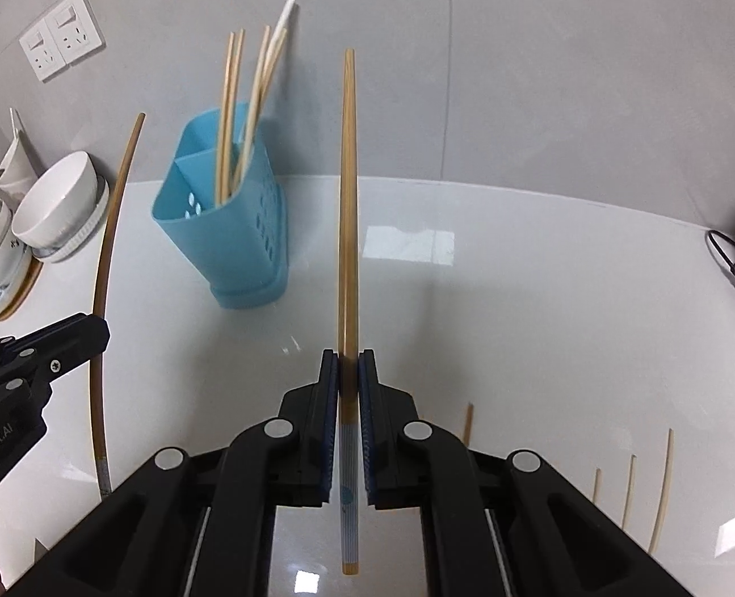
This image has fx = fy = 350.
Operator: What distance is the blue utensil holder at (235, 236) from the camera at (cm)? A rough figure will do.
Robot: Roughly 24cm
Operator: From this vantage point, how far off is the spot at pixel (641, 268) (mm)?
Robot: Roughly 325mm
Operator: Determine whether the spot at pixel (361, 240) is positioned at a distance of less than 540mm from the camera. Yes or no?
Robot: Yes
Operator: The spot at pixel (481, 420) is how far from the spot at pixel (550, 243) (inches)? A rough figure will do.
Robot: Roughly 8in
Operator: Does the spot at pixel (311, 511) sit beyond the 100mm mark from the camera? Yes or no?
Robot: Yes
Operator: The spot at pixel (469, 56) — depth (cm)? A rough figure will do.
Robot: Roughly 24cm
